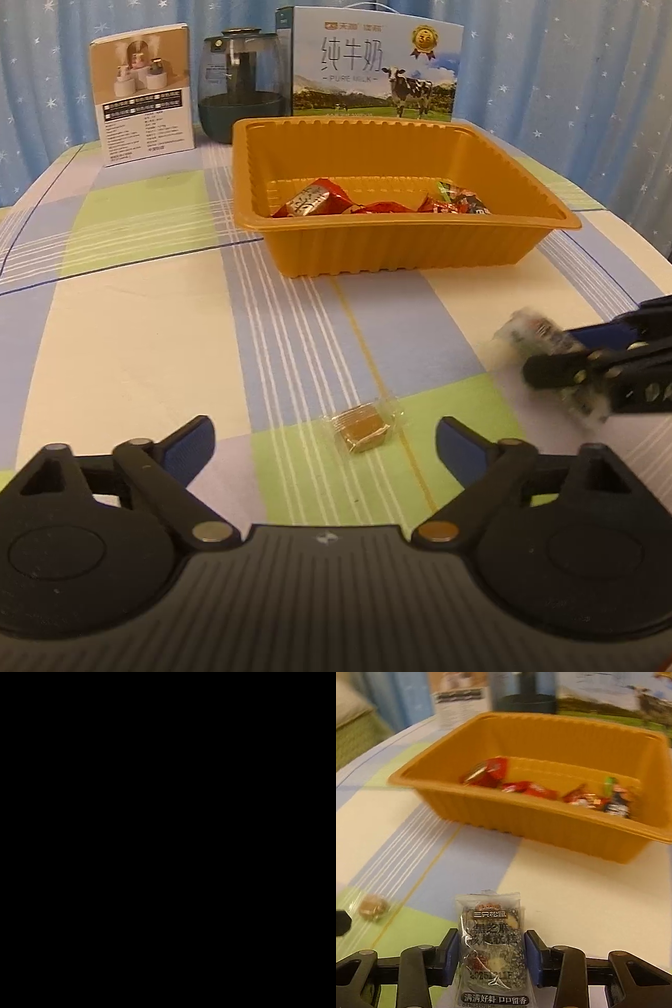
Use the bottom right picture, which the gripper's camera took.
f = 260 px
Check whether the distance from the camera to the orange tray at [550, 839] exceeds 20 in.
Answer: Nope
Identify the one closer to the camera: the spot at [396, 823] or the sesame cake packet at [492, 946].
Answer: The sesame cake packet at [492, 946]
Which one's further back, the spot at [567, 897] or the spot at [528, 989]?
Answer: The spot at [567, 897]
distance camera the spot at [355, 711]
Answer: ~39.8 in
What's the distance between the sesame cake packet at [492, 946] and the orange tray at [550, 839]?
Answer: ~5.3 in
